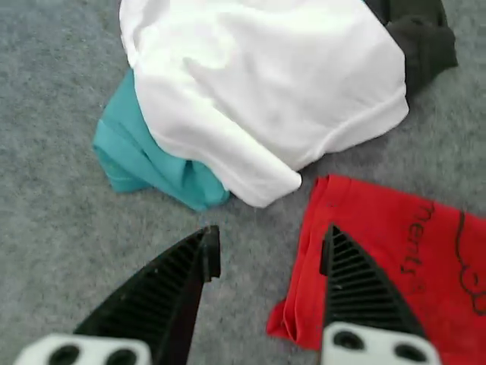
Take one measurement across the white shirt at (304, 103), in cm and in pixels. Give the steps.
Real size ≈ 18.3 cm
Opposite edges: (140, 103), (406, 103)
Size in pixels = 406 - 140 = 266 px
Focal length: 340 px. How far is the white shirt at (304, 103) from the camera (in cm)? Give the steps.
Distance = focal length * real size / size in pixels = 340 * 18.3 / 266 = 23.4 cm
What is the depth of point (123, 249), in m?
0.285
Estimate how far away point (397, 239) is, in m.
0.271
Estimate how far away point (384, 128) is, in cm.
25.3
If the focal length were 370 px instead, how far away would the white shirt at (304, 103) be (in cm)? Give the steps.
Distance = focal length * real size / size in pixels = 370 * 18.3 / 266 = 25.5 cm
